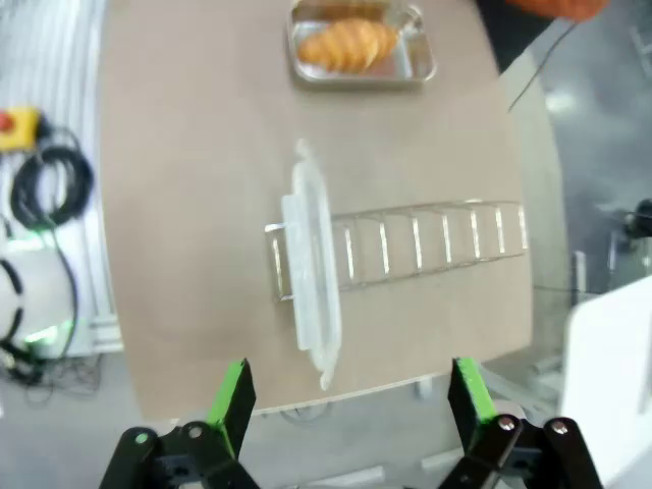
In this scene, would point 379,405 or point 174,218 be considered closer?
point 174,218

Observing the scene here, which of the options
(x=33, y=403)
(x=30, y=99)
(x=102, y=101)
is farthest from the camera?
(x=33, y=403)

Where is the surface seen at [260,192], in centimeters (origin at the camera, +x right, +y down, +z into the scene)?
(-6.9, -7.5, 42.6)

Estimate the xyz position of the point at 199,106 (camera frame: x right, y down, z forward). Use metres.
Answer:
(-0.148, -0.185, 0.419)

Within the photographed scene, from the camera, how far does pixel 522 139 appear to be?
4.323 ft

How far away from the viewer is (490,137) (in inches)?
17.83

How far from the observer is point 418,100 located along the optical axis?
1.456ft

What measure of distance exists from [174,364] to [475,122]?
49.8cm

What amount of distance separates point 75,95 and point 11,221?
0.253m

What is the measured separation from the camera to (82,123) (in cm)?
52.6

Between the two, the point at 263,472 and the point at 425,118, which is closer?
the point at 425,118

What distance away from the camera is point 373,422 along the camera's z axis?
1262 mm

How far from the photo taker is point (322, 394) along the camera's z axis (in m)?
0.434

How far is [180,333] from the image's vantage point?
418 mm

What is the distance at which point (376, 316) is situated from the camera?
439 millimetres

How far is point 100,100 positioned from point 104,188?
0.125 m

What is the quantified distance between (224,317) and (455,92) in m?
0.419
